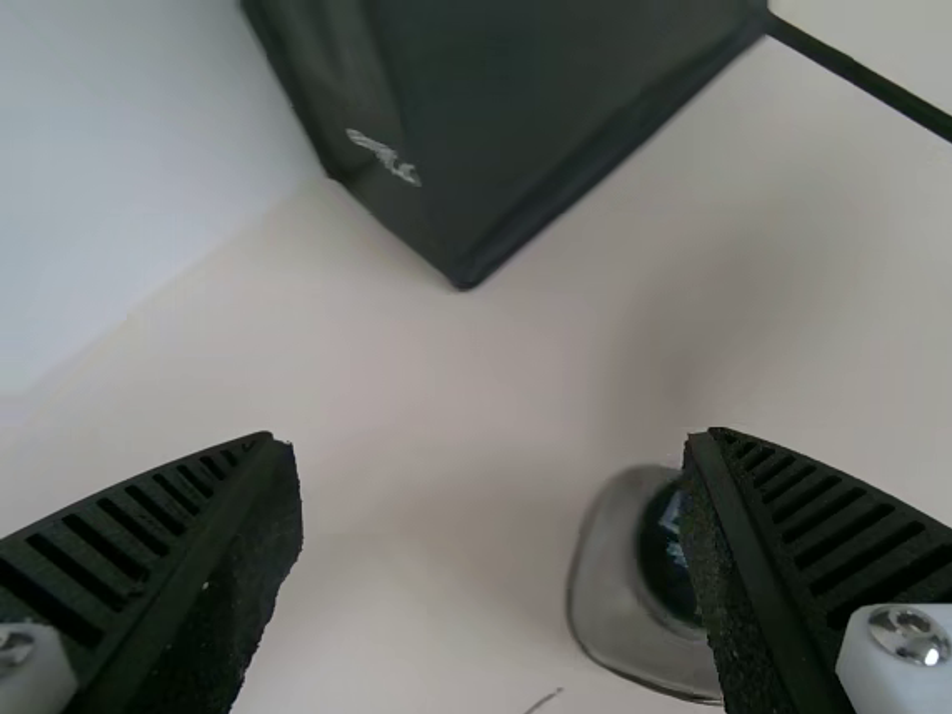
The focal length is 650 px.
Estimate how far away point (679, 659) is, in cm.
29.1
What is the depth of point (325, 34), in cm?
26.0
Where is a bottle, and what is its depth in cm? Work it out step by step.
Position in the image: (611, 604)
Opposite edges: (611, 479), (650, 687)
Apparent size = √((650 - 611)² + (687 - 479)²) = 212 px
Actual size ≈ 9.6 cm
Distance = focal length · actual size / apparent size = 650 · 9.6 / 212 = 29.4 cm
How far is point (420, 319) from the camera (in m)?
0.361
